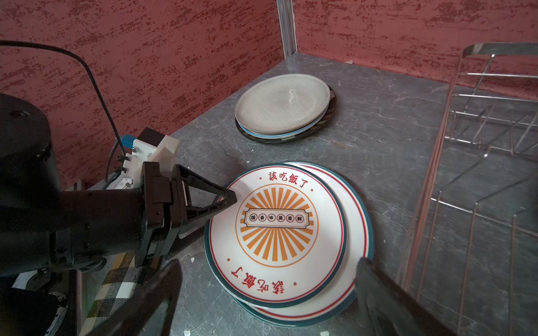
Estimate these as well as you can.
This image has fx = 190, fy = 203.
Measured at the fingertips, my distance to the top plate at 284,102 is 0.383m.
Measured at the fingertips, my distance to the dish rack at 475,218 is 0.286m.
